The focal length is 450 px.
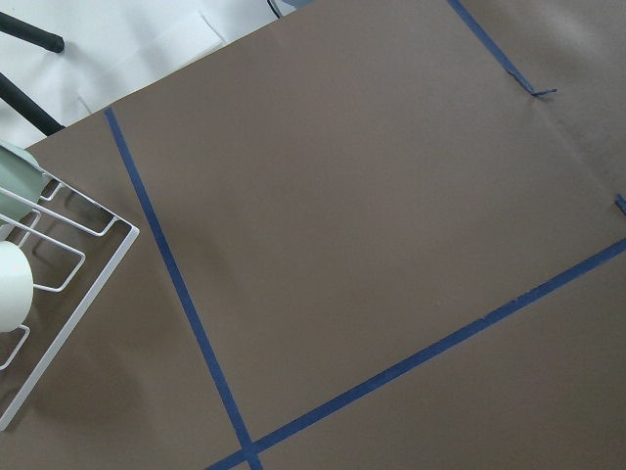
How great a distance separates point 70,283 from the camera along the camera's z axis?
455 mm

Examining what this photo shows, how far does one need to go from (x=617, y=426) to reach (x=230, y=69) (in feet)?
1.64

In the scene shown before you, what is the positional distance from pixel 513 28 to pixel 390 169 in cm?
20.8

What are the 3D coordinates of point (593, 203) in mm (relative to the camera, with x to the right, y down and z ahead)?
(257, -32, 417)

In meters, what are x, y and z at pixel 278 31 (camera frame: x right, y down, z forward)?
(-0.040, -0.234, 0.517)

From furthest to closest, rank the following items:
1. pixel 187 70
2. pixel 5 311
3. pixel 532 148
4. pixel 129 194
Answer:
pixel 187 70 → pixel 129 194 → pixel 532 148 → pixel 5 311

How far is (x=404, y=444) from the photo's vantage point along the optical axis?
377 millimetres

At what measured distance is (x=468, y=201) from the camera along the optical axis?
43.2 centimetres

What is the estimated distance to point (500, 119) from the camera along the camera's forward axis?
0.45 meters

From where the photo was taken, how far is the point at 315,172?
1.507 feet

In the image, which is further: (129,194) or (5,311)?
(129,194)

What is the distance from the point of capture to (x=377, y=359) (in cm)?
40.0

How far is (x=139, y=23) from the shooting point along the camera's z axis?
2.187 ft

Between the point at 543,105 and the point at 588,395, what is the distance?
10.74 inches

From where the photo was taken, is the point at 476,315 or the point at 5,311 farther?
the point at 476,315

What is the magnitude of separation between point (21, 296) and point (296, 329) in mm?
225

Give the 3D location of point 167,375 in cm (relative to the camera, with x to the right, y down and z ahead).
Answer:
(-13.4, 12.6, 41.7)

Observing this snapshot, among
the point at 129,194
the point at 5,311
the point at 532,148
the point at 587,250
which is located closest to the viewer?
the point at 5,311

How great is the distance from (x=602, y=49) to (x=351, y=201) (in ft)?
0.99

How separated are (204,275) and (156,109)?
0.667 ft

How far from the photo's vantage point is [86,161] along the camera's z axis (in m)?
0.50

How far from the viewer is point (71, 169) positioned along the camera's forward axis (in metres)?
0.50

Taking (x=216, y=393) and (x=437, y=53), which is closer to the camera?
(x=216, y=393)
